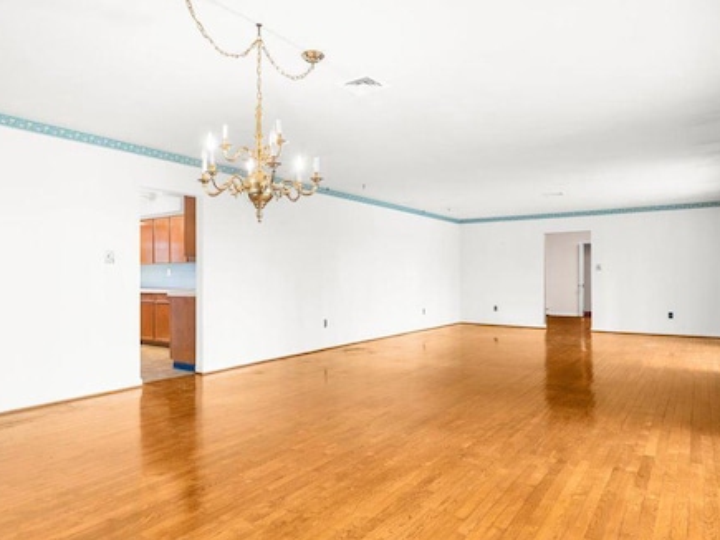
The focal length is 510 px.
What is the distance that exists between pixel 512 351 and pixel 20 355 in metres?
6.58

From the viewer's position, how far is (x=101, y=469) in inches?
123

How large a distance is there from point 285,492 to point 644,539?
5.83 feet

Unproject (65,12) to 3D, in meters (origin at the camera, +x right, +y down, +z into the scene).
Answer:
(-1.61, -1.40, 2.84)

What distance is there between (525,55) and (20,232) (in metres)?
4.42

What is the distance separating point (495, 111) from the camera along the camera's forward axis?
14.9ft

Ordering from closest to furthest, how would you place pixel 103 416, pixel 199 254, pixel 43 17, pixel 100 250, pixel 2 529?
pixel 2 529
pixel 43 17
pixel 103 416
pixel 100 250
pixel 199 254

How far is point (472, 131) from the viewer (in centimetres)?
515

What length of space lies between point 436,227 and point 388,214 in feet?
6.95

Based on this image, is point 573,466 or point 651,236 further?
point 651,236

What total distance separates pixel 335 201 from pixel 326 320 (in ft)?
6.49

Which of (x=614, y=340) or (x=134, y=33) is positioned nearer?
(x=134, y=33)

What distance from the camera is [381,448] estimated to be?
3.55 meters

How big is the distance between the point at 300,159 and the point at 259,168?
27 centimetres

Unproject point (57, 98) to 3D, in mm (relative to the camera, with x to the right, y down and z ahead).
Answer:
(-2443, -1372, 4150)

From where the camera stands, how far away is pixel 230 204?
661cm

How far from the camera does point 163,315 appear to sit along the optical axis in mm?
8499

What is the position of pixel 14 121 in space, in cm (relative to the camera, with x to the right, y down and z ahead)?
(-308, -131, 457)

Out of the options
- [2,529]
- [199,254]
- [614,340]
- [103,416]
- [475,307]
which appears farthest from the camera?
[475,307]

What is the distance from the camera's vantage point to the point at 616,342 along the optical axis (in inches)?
365

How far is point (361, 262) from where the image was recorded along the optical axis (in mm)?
9235

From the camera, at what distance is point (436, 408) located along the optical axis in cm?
464
